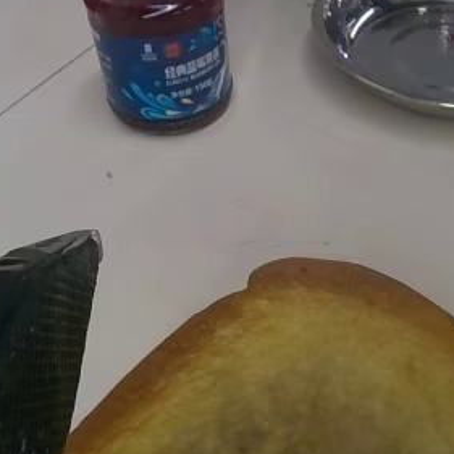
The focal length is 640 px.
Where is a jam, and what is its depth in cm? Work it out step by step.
Position in the image: (155, 12)
Opposite edges: (94, 33), (224, 16)
Size in the image = √((224 − 94)² + (33 − 16)²) = 131 px
Real size ≈ 5.3 cm
Depth = focal length × real size ÷ size in the image = 640 × 5.3 ÷ 131 = 25.9 cm
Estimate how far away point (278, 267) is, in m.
0.211
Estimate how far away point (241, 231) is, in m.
0.247
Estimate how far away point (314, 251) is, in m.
0.238
